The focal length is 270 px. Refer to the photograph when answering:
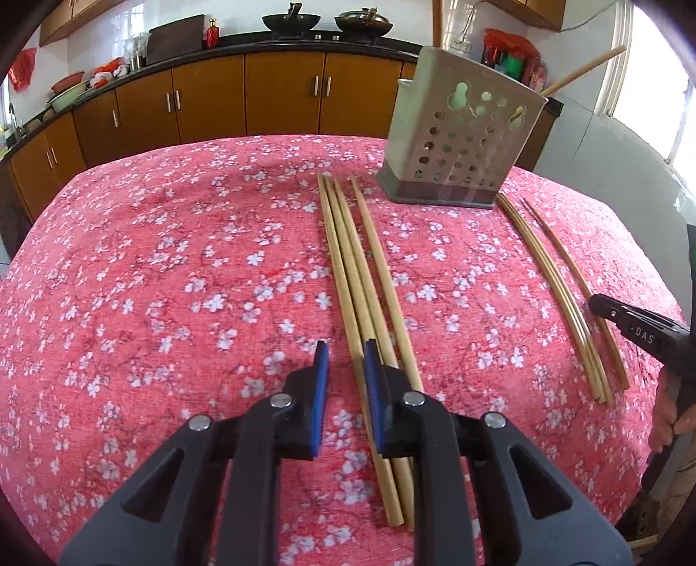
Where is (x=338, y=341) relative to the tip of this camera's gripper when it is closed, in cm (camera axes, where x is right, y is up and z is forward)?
(-0.4, 0.4, 1.3)

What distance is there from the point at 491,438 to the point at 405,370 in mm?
81

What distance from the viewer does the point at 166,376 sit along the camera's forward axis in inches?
4.46

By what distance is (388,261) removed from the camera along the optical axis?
0.19m

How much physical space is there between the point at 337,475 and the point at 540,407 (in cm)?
13.2

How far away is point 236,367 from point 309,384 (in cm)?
6.2

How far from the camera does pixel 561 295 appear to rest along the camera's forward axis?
0.609 feet

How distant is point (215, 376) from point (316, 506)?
0.08 m

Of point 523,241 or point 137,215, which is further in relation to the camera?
point 523,241

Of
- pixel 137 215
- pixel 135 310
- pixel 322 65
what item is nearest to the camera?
pixel 135 310

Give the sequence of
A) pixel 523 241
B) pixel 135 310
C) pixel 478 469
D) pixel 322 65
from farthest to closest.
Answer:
pixel 322 65
pixel 523 241
pixel 135 310
pixel 478 469

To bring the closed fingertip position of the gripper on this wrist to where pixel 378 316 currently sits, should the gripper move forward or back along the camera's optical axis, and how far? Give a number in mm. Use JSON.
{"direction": "forward", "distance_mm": 22}

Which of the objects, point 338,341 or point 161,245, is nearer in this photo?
point 338,341

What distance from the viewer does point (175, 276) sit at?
15.4cm

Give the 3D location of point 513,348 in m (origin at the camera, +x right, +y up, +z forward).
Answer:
(0.112, -0.043, 0.151)

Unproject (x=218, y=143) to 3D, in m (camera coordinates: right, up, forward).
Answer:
(-0.168, 0.184, 0.286)

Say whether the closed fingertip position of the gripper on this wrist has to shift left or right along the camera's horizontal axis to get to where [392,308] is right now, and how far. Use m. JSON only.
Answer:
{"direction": "right", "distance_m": 0.027}

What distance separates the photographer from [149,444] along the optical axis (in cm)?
8.8

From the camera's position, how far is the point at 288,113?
1.14m

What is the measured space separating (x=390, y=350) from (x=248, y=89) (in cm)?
139.7

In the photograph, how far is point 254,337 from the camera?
13.8cm

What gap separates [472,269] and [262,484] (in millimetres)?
196

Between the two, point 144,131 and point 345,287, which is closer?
point 345,287

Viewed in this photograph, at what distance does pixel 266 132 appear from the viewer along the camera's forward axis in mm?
1201

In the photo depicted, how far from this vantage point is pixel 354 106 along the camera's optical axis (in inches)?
45.57

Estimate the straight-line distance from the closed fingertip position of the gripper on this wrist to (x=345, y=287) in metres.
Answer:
0.05

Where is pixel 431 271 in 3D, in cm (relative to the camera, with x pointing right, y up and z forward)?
(6.1, 1.0, 18.5)
